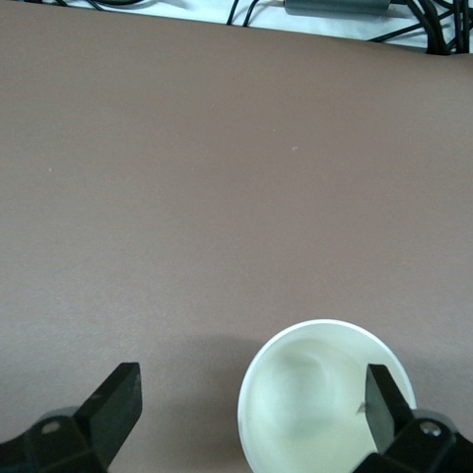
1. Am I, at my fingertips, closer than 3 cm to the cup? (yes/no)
no
